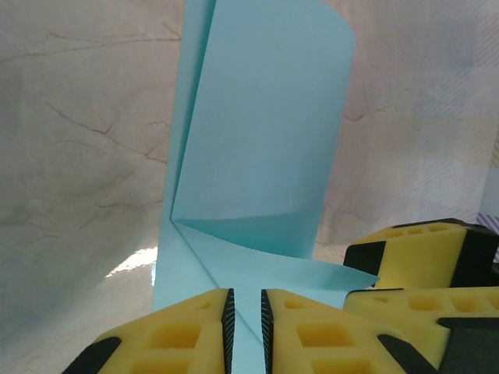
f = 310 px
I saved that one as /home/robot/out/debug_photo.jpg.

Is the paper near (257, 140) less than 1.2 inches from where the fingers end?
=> no
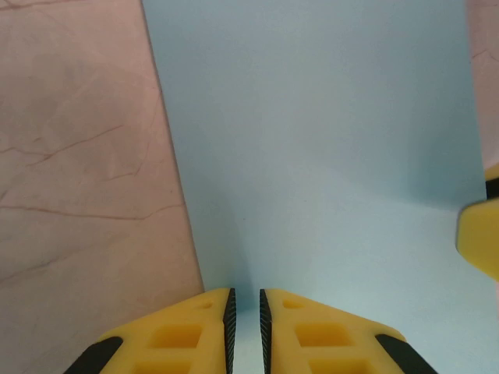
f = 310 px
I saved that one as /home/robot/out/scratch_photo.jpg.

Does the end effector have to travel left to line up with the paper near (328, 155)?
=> no
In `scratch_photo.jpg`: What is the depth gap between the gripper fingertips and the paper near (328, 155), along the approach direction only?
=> 1.1 inches.
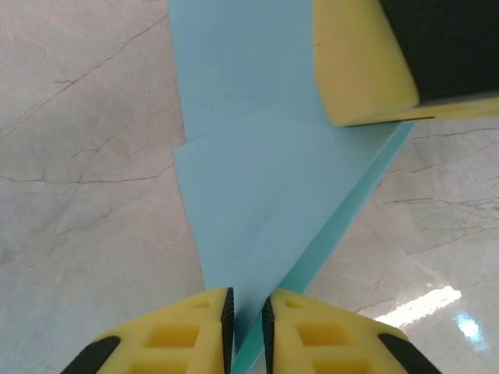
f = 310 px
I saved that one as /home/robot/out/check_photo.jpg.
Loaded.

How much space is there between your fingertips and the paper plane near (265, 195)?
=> That's about 1.4 inches.
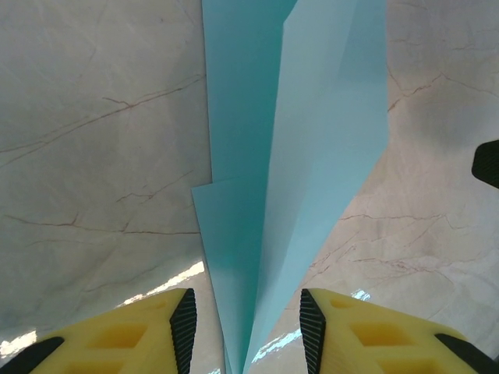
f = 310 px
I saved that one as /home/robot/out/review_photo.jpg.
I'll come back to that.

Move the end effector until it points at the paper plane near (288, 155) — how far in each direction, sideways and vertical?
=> That's 0.7 inches right and 1.1 inches up.
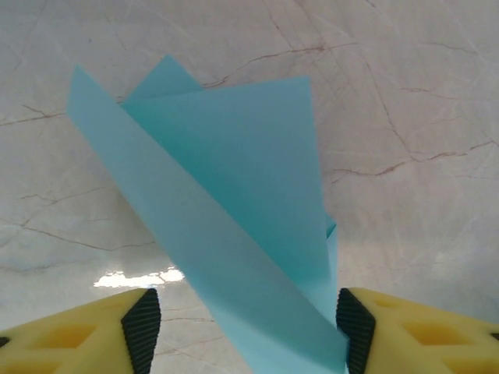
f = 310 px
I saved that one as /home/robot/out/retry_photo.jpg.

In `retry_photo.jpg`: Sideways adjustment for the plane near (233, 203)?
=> Close to 0.2 inches left.
